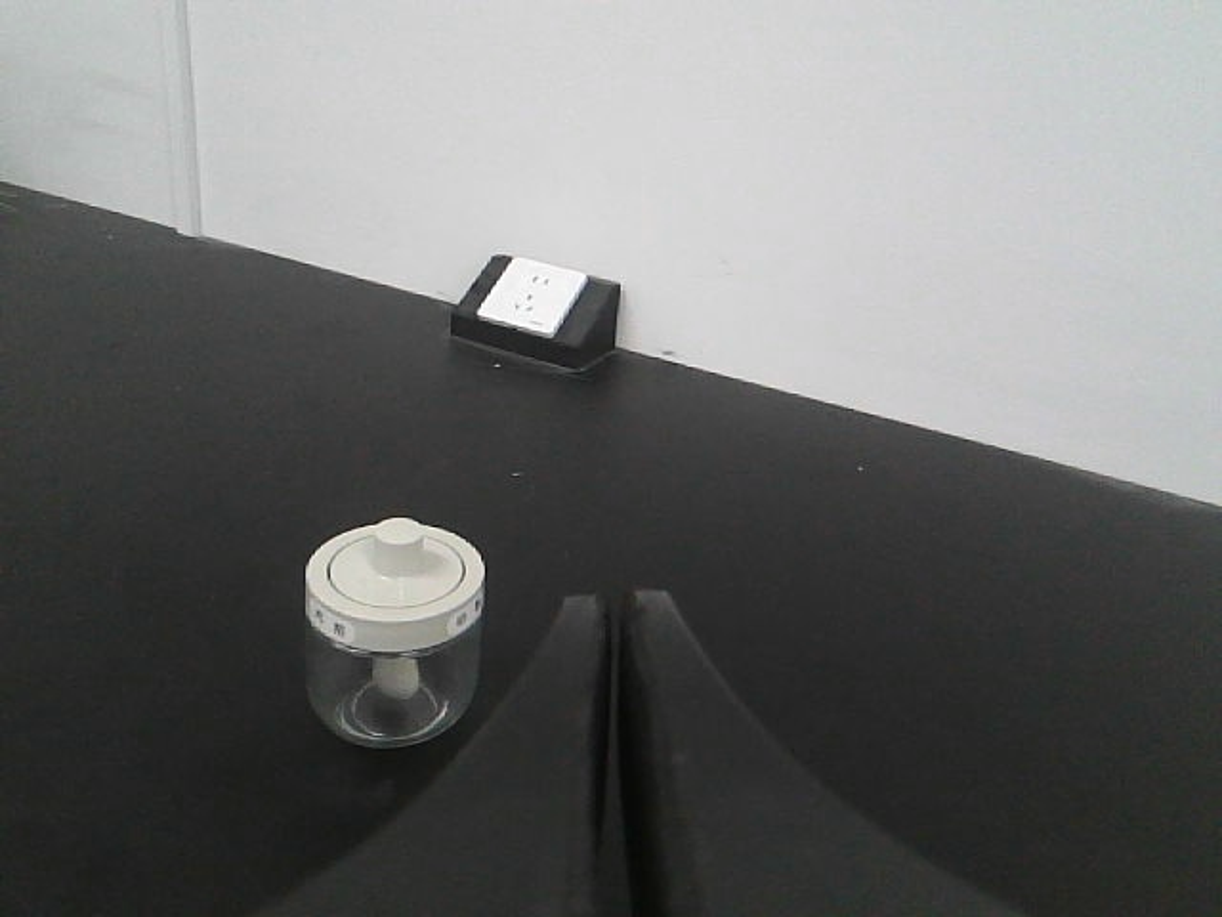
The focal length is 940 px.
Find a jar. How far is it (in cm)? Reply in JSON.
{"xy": [396, 583], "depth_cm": 42.6}
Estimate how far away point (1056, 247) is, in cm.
76.7
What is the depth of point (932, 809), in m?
0.45
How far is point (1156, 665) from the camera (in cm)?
57.5
